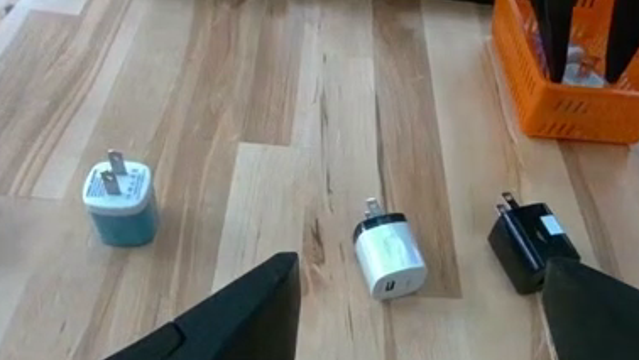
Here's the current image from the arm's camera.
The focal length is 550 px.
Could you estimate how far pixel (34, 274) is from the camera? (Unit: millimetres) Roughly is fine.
Approximately 282 mm
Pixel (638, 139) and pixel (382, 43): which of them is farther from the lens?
Pixel (382, 43)
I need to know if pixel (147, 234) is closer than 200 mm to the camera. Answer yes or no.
No
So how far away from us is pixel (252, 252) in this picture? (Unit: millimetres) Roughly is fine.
Approximately 299 mm
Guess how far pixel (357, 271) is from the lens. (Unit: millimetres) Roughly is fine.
Approximately 296 mm
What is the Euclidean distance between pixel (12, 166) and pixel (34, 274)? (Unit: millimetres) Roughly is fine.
Approximately 77 mm
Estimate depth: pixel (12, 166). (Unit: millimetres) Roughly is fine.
Approximately 326 mm
